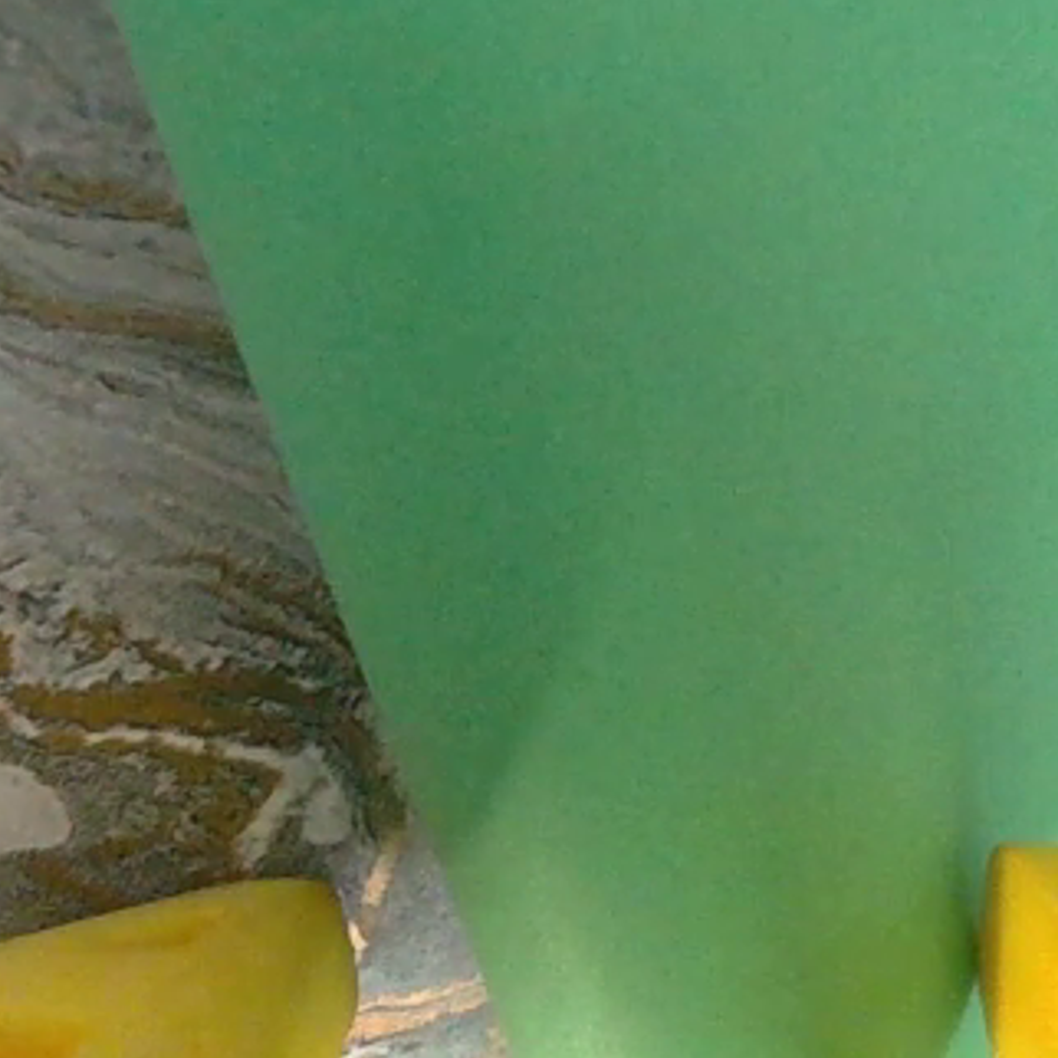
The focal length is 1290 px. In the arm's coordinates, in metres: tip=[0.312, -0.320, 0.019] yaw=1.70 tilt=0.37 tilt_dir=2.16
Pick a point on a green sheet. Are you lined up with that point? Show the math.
Green sheet: at (796, 123)
Where the gripper would land: (636, 915)
Offset right in the image ≈ 0.010 m
Offset up in the image ≈ 0.056 m
Image right, in the arm's axes = (cos(yaw), sin(yaw)) = (cos(1.70), sin(1.70)) = (-0.129, 0.992)
Image up, in the arm's axes = (-sin(yaw), cos(yaw)) = (-0.992, -0.129)
Move = offset right × image right + offset up × image up = 0.010 × (-0.129, 0.992) + 0.056 × (-0.992, -0.129) = (-0.057, 0.003) m
New position = tip + move = (0.312, -0.320) + (-0.057, 0.003) = (0.255, -0.317) m
Distance to move = √((-0.057)² + 0.003²) = 0.057 m
Lined up (within 0.02 m)? 0.057 ≥ 0.02, so no
